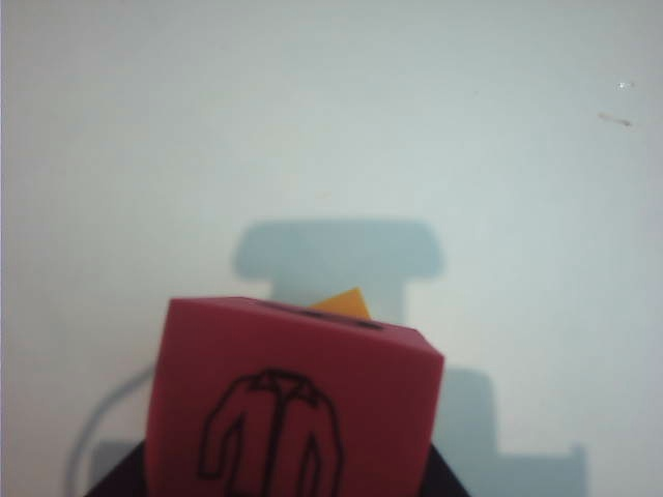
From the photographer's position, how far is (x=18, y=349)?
203 millimetres

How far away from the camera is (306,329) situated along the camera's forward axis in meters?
0.09

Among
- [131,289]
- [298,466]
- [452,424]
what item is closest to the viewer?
[298,466]

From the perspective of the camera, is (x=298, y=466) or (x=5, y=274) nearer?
(x=298, y=466)

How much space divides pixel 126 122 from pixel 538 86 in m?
0.19

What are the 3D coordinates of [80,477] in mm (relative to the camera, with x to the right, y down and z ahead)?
(-103, 92, 188)

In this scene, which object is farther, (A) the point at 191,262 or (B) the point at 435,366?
(A) the point at 191,262

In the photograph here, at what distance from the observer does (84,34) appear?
238mm

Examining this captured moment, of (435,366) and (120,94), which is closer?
(435,366)

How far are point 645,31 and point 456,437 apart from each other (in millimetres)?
197

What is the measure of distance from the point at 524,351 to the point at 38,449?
0.20 metres

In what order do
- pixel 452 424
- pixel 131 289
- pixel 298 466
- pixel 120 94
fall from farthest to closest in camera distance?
pixel 120 94, pixel 131 289, pixel 452 424, pixel 298 466

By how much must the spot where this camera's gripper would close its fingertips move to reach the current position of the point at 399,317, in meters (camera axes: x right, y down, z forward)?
(0.034, -0.008, 0.096)

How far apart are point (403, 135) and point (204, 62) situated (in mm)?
103

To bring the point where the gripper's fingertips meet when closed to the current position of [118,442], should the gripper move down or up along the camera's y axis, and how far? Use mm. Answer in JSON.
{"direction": "down", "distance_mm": 41}

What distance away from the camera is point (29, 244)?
0.21 m

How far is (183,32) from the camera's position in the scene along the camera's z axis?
233 millimetres

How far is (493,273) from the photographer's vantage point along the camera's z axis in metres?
0.19

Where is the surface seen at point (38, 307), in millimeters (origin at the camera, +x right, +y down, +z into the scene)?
(-130, 26, 207)

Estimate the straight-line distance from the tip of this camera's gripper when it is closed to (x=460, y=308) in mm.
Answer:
112

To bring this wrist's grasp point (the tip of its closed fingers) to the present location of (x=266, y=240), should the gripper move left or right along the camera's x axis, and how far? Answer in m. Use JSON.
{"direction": "left", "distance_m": 0.022}

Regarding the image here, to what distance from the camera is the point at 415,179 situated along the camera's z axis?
0.672ft

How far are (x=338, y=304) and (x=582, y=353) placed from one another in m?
0.10

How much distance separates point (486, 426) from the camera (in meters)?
0.18

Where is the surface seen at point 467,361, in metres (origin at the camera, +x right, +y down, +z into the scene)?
(0.051, 0.045, 0.185)

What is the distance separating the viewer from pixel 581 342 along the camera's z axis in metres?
0.18
